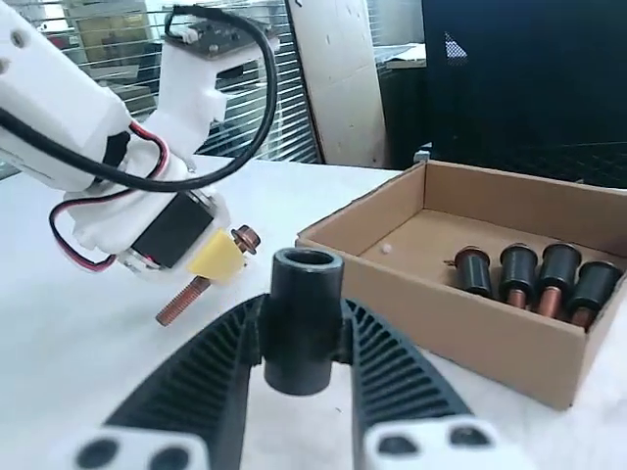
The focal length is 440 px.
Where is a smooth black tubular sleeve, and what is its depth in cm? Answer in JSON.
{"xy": [306, 282], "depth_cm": 11.6}
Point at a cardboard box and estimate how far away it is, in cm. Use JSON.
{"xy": [460, 311], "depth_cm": 23.1}
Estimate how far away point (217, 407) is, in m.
0.087
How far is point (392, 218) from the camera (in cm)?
39.0
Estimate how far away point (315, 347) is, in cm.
12.2
